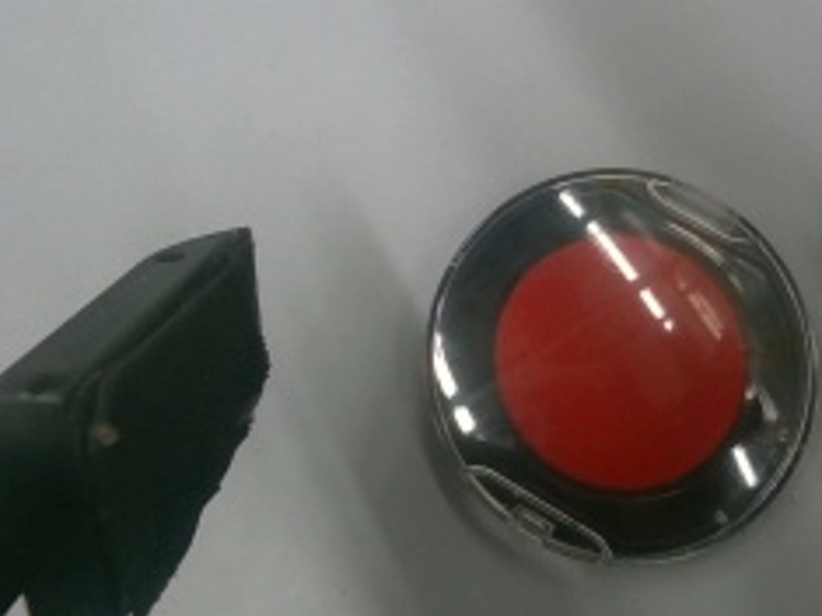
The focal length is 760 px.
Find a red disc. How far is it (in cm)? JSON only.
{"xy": [617, 365], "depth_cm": 12.0}
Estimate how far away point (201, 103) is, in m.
0.138
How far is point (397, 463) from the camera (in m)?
0.122
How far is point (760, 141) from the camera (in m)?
0.140
